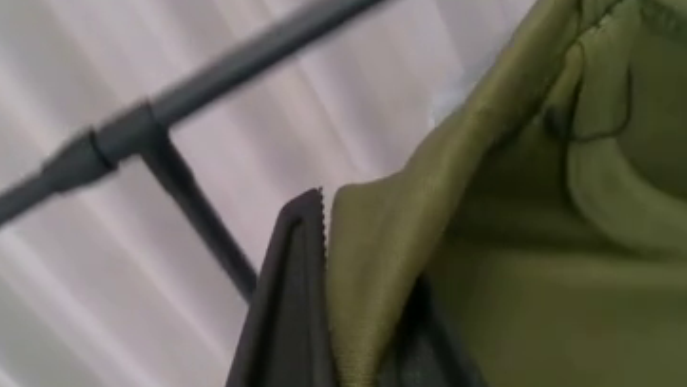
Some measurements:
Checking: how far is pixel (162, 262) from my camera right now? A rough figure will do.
around 111 cm
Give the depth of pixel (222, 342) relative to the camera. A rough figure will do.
around 120 cm
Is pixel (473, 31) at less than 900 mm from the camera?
no
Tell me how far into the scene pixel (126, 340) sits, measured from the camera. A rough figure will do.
around 115 cm
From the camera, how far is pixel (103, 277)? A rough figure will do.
around 109 cm
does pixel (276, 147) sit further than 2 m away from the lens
no
